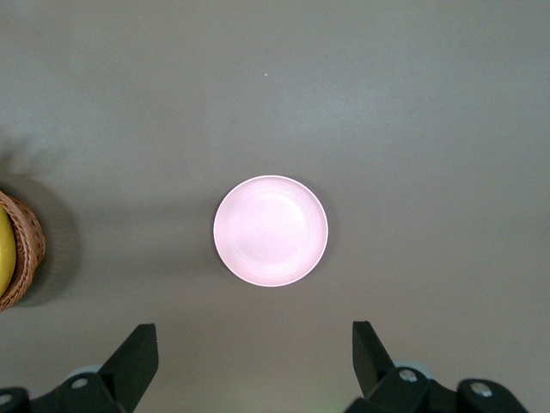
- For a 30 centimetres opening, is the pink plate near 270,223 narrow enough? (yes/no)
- Yes.
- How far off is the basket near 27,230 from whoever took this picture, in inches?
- 20.8 inches.
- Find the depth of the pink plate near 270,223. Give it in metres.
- 0.587 metres.
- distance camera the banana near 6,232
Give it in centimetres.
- 55.2 centimetres.
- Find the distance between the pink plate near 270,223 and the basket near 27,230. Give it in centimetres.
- 39.3 centimetres.
